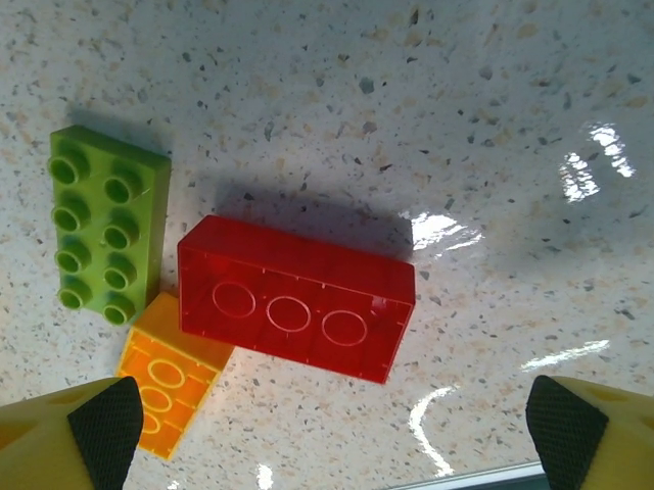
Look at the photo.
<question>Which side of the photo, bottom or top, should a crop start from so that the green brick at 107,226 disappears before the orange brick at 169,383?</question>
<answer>top</answer>
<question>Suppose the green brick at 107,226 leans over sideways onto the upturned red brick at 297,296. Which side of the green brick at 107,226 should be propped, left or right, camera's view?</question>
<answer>right</answer>
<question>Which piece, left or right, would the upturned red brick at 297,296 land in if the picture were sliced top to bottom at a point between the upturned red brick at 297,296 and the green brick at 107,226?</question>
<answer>right</answer>
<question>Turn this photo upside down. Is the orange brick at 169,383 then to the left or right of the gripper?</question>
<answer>right</answer>
